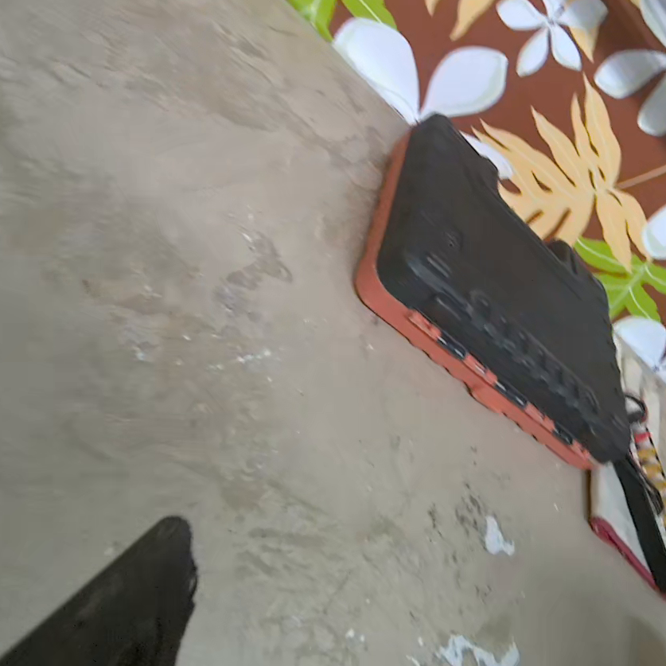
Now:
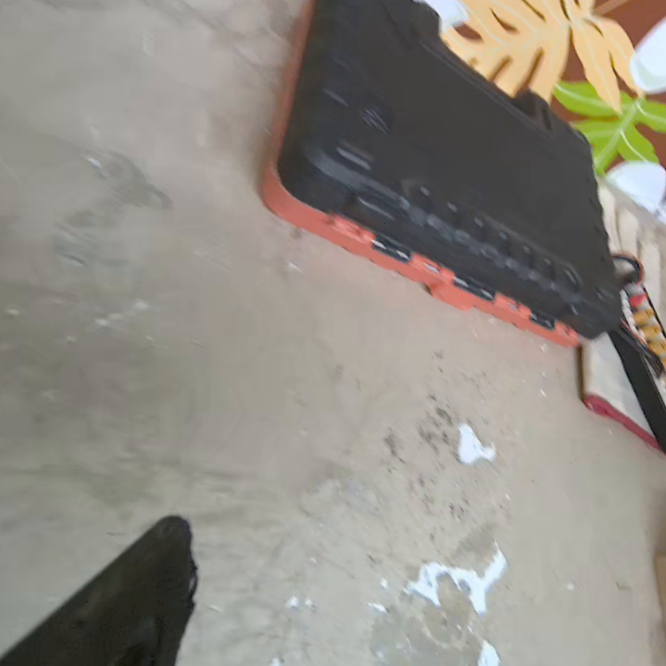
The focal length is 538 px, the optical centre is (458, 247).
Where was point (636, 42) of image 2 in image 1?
[648, 215]
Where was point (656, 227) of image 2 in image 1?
[656, 381]
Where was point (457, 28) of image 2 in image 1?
[502, 181]
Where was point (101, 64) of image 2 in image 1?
[259, 168]
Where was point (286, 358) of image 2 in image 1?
[361, 421]
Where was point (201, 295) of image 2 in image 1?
[307, 355]
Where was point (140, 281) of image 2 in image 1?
[268, 334]
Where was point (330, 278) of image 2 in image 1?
[396, 364]
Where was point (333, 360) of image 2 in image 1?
[395, 431]
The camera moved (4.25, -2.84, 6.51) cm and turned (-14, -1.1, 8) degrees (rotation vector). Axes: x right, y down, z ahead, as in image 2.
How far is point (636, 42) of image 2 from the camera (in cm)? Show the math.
In image 1: (648, 215)
Lens distortion: small, but non-square pixels can throw off triangulation
Depth by eye: about 53.3 cm
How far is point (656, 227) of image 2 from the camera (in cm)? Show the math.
In image 1: (656, 381)
Lens distortion: small, but non-square pixels can throw off triangulation
Depth by eye: about 68.7 cm
